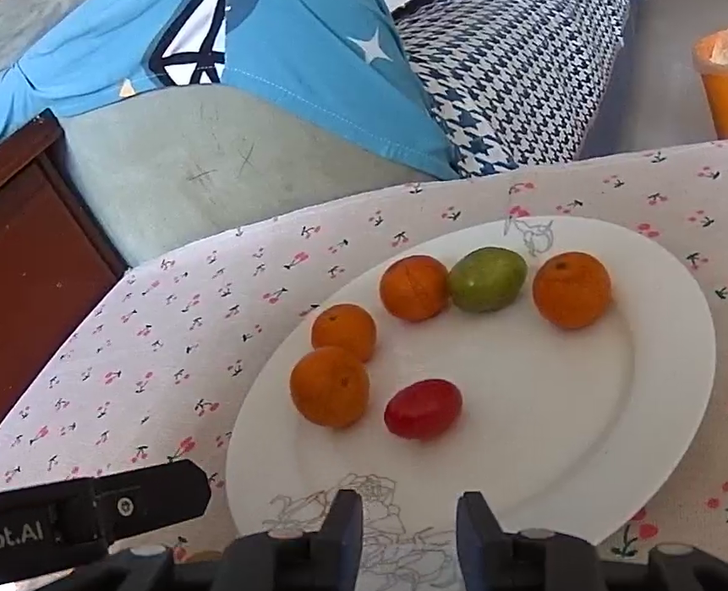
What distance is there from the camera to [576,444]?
0.20m

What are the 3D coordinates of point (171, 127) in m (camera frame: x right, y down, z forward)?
(-0.146, -0.129, 0.451)

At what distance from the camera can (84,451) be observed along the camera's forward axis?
13.72 inches

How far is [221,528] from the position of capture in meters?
0.25

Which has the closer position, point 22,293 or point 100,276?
point 22,293

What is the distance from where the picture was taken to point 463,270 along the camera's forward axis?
0.897ft

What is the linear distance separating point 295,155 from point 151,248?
198 mm

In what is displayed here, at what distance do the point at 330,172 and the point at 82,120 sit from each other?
233 mm

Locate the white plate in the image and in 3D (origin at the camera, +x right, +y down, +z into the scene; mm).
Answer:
(656,382), at (99, 28, 196)

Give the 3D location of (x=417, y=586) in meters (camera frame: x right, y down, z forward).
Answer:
(0.015, 0.087, 0.174)

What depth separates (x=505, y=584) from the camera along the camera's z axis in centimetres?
8.7

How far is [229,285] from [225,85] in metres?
0.14

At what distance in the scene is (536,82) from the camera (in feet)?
2.08

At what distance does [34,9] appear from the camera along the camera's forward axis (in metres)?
0.71

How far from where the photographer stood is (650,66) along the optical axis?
1.28 m

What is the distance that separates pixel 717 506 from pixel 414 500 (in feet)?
0.34

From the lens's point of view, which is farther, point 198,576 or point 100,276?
point 100,276

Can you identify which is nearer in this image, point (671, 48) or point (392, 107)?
point (392, 107)
